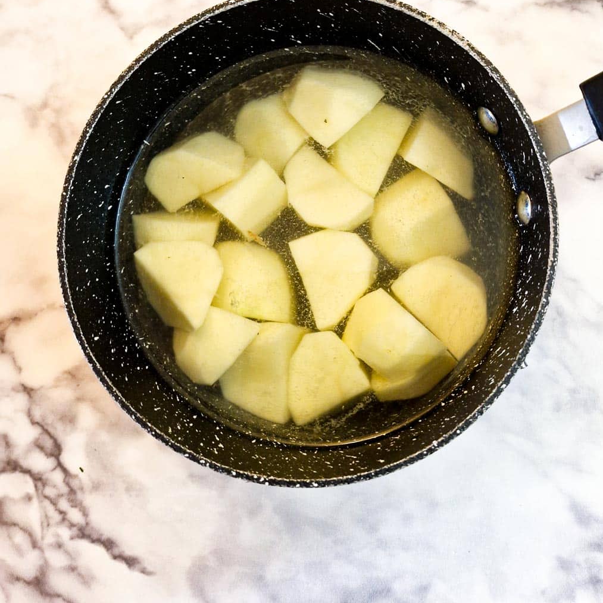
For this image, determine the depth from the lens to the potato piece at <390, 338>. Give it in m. 0.428 m or so.
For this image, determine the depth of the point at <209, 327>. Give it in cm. Somewhere near 43.5 cm.
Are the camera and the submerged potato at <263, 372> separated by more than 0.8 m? no
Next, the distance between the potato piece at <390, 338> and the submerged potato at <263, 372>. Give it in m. About 0.054 m, straight-line.
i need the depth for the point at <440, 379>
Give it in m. The point at <440, 379> sits about 0.436 m away.
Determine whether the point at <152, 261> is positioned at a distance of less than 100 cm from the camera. yes
